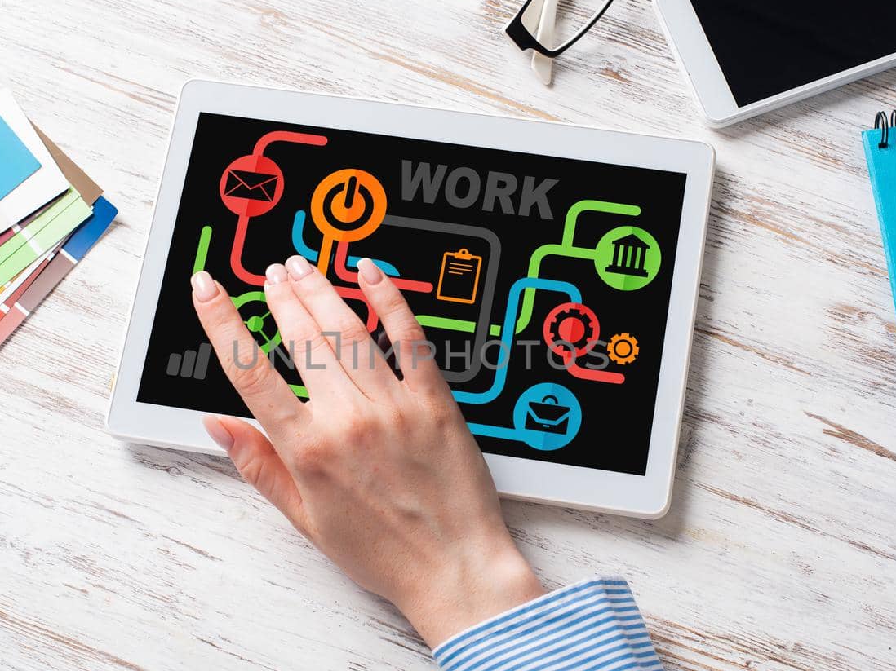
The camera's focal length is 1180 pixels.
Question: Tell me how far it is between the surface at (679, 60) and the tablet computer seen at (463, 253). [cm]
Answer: 13.5

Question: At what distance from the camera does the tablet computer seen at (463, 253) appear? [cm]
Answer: 51.9

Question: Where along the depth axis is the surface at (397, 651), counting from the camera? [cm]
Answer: 50.7

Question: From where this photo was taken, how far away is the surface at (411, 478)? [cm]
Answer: 48.8

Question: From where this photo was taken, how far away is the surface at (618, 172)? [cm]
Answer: 52.3

